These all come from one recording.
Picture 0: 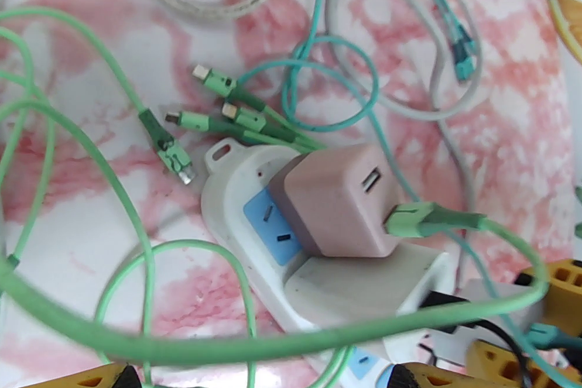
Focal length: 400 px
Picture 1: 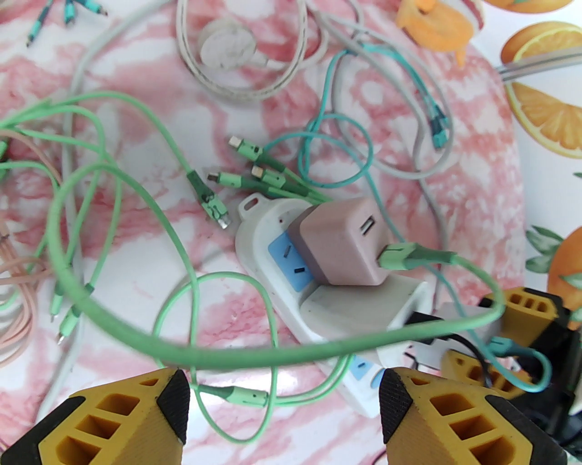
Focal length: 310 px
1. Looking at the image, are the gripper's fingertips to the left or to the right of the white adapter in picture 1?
left
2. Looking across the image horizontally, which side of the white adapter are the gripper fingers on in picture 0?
left
